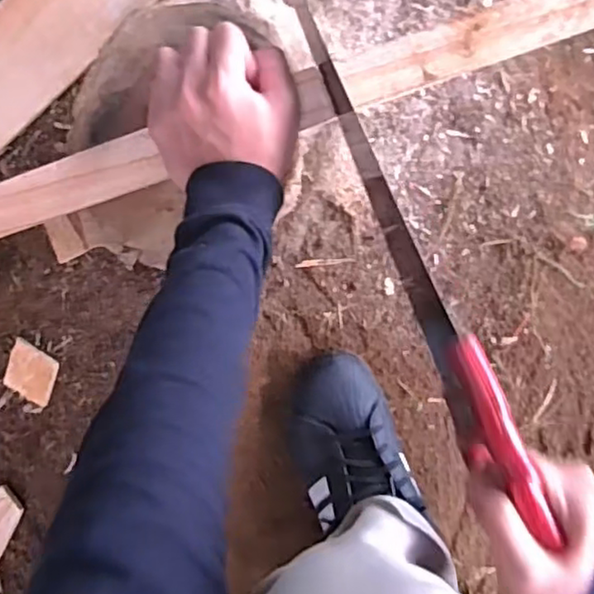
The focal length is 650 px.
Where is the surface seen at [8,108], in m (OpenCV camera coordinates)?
(-0.294, -0.192, 0.634)

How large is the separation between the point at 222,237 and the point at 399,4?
383 millimetres

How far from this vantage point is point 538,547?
38.4 centimetres

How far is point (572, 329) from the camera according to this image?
2.430ft

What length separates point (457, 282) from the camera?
2.195ft

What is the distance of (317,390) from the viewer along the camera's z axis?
0.629 meters

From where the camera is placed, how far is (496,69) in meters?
0.665

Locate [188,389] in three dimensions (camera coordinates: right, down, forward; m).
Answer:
(-0.052, 0.042, 0.305)

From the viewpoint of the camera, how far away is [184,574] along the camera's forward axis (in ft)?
0.822

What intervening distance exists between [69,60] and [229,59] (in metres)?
0.293

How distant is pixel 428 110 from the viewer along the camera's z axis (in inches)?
25.31

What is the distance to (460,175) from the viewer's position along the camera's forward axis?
2.154 feet

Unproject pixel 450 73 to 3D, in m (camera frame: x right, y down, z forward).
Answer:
(0.105, -0.158, 0.459)

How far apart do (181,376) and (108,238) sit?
0.707ft

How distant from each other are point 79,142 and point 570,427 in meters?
0.601

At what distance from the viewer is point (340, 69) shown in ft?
1.502

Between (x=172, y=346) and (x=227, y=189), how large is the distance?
132 mm

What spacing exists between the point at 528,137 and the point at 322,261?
9.79 inches
